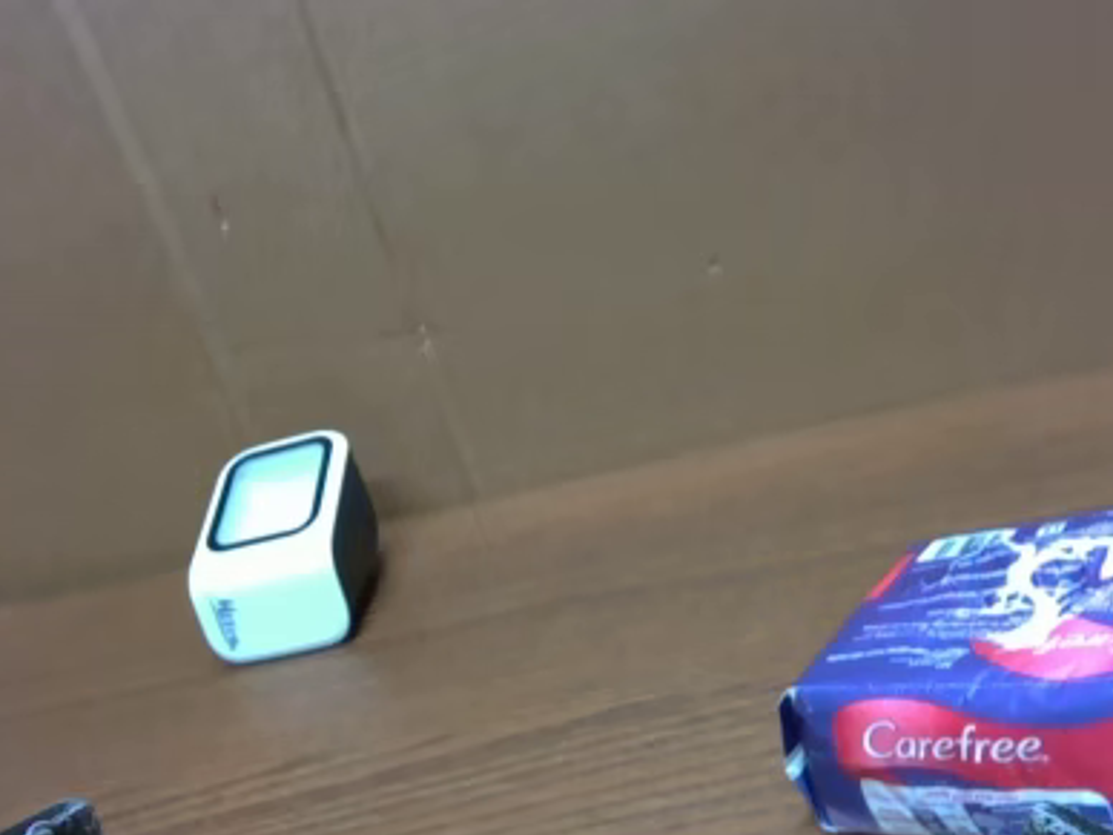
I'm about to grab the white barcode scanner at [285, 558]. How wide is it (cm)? Somewhere near 11.4 cm.
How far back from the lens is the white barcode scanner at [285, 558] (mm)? The camera is 518 mm from the white barcode scanner at [285, 558].
